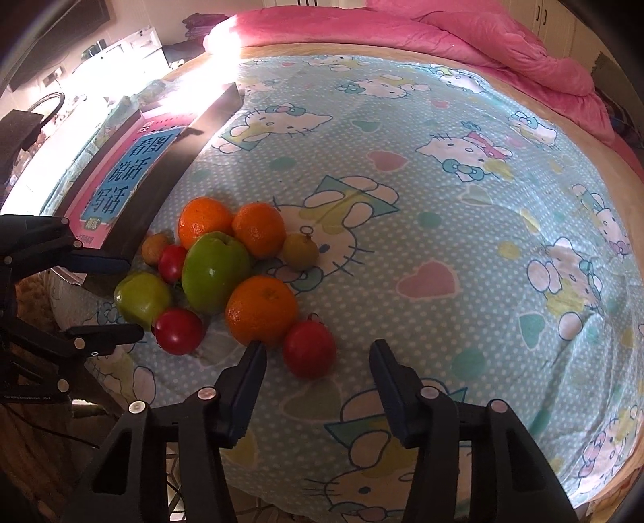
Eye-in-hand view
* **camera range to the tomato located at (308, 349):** 11.3 cm
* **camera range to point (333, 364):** 12.5 cm
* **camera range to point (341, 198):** 17.6 cm
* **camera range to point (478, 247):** 14.4 cm
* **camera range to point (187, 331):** 12.6 cm
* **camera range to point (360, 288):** 14.5 cm
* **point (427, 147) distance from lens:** 19.5 cm
